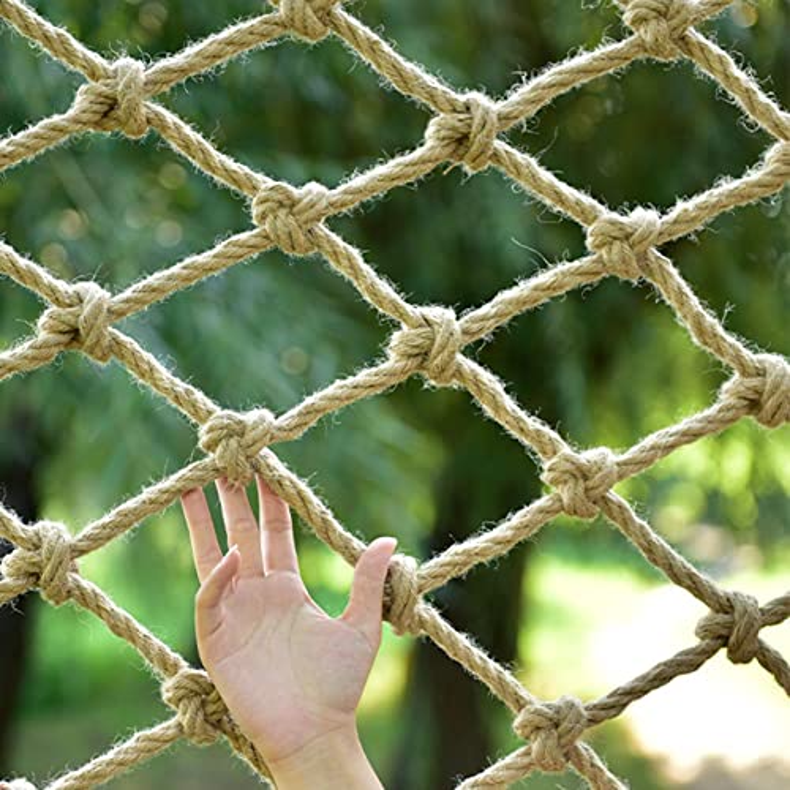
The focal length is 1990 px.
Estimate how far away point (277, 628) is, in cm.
117.8
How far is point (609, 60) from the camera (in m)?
1.264
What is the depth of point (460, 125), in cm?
126.1
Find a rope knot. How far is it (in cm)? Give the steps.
Pixel: (81, 321)
Opposite edges: (46, 338), (111, 305)
Size in the image = sqrt((111 - 46)^2 + (338 - 305)^2) = 73 px
True size: about 4.5 cm
Distance = focal length * true size / size in the image = 1990 * 4.5 / 73 = 122.7 cm
